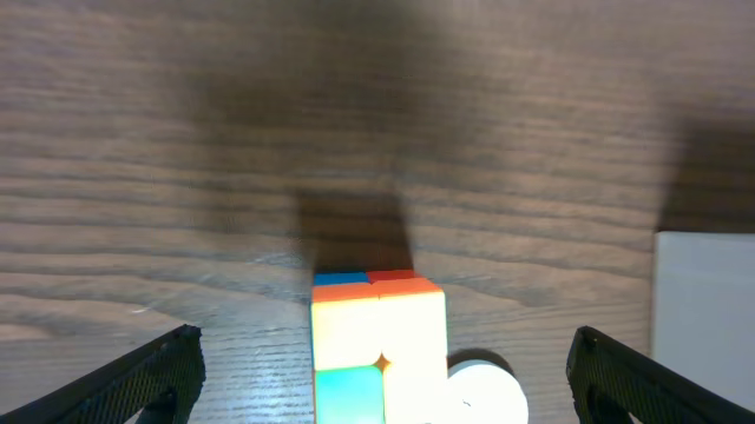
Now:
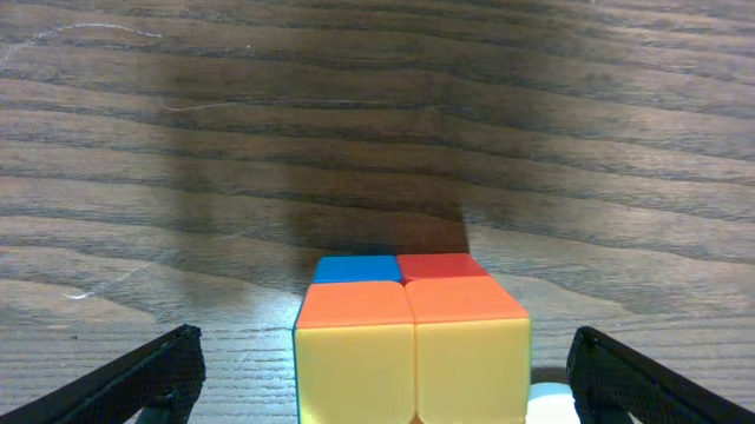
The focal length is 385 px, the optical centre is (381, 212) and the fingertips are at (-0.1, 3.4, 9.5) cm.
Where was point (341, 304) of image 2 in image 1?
[335, 293]
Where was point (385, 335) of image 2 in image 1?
[362, 304]
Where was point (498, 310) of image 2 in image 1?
[427, 289]
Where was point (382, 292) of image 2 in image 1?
[359, 287]
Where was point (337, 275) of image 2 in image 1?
[329, 282]
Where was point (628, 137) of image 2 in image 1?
[508, 191]
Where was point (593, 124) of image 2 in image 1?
[486, 184]
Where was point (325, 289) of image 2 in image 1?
[322, 288]
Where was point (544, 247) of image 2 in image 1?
[462, 264]
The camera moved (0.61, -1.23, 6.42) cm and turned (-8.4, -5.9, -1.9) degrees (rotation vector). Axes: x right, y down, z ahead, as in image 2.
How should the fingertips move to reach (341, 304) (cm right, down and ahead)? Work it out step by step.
Same point in image 1: (335, 293)
Lens distortion: small
Corrected for the turn = (335, 293) rotated by (8.4, 5.9, 1.9) degrees = (374, 234)
Disparity in y = 234 - 304 = -70 px
Pixels from centre = 234 - 212 = 22 px
Depth = (focal length * move down - pixels from centre * move ahead) / disparity = (385 * (-1.23) - 22 * 6.42) / (-70) = (-473.55 - 141.24) / (-70) = -614.79 / (-70) = 8.8 cm
Right of the camera = (x - centre x) * depth / focal length = (341 - 381) * 8.8 / 385 = -0.9 cm
Down from the camera = (y - centre y) * depth / focal length = (304 - 212) * 8.8 / 385 = 2.1 cm
From the fingertips = (right, down, depth) - fingertips = (-0.9, 2.1, 8.8) - (-0.1, 3.4, 9.5) = (-0.8, -1.3, -0.7) cm
Would closing now pinch that exact spot? maybe
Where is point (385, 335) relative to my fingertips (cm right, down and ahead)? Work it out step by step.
Same point in image 1: (362, 304)
Lens distortion: small
Corrected for the turn = (362, 304) rotated by (8.4, 5.9, 1.9) degrees = (400, 246)
Disparity in y = 246 - 335 = -89 px
Pixels from centre = 246 - 212 = 34 px
Depth = (focal length * move down - pixels from centre * move ahead) / disparity = (385 * (-1.23) - 34 * 6.42) / (-89) = (-473.55 - 218.28) / (-89) = -691.83 / (-89) = 7.8 cm
Right of the camera = (x - centre x) * depth / focal length = (385 - 381) * 7.8 / 385 = 0.1 cm
Down from the camera = (y - centre y) * depth / focal length = (335 - 212) * 7.8 / 385 = 2.5 cm
From the fingertips = (right, down, depth) - fingertips = (0.1, 2.5, 7.8) - (-0.1, 3.4, 9.5) = (0.2, -0.9, -1.7) cm
Would closing now pinch that exact spot? maybe
